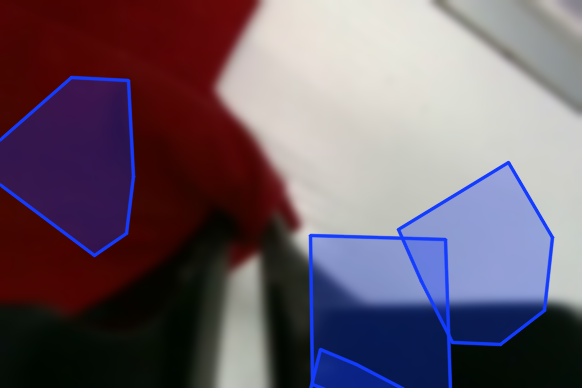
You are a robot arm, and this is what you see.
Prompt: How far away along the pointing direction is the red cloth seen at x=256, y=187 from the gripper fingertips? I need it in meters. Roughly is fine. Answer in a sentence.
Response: Looking down the gripper's axis, the fingertips are behind the red cloth seen at x=256, y=187 by 0.01 m.

